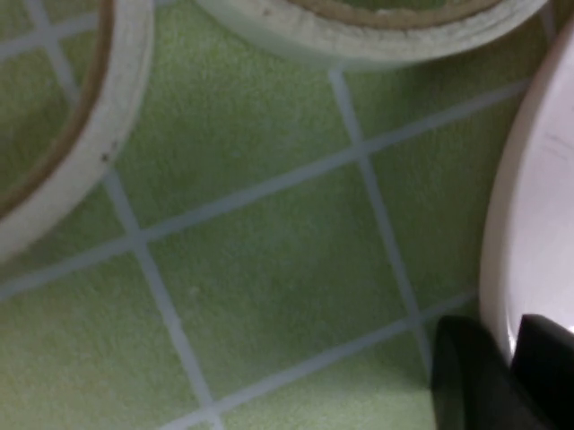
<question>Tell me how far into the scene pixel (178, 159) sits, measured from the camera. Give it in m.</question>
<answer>Close to 0.100 m.</answer>
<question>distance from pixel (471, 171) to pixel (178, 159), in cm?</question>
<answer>About 6.0 cm, straight-line.</answer>
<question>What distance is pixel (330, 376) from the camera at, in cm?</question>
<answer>I'd say 11.3 cm.</answer>
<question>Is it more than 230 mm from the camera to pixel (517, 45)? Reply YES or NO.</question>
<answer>NO</answer>
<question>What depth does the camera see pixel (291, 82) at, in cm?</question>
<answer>Pixel (291, 82) sits about 10.0 cm away.</answer>
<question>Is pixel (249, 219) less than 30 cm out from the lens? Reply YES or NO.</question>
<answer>YES</answer>
